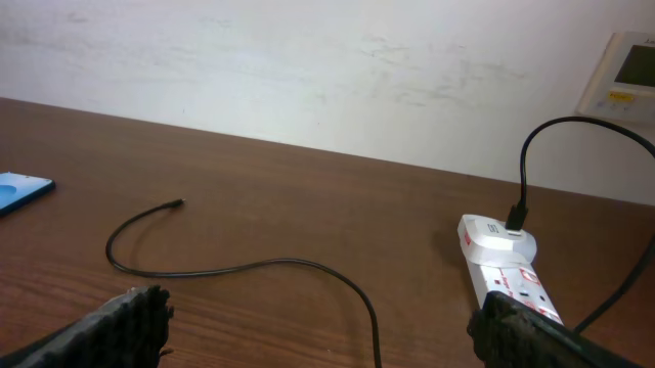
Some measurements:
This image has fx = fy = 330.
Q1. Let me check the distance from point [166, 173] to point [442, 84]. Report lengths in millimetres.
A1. ~458 millimetres.

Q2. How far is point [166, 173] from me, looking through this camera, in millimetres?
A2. ~492 millimetres.

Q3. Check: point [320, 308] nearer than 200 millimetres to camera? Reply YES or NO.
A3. NO.

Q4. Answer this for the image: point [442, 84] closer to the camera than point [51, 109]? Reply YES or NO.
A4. YES.

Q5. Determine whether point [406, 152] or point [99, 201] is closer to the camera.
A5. Point [99, 201].

